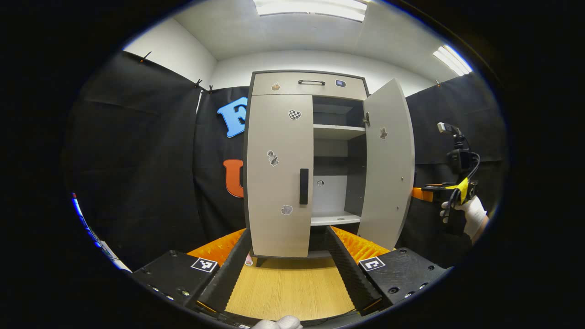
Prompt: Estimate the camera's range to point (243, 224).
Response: About 102.5 centimeters.

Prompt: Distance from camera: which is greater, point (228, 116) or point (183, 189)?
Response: Point (228, 116), it's more distant.

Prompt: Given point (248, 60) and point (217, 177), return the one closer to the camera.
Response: That's point (217, 177).

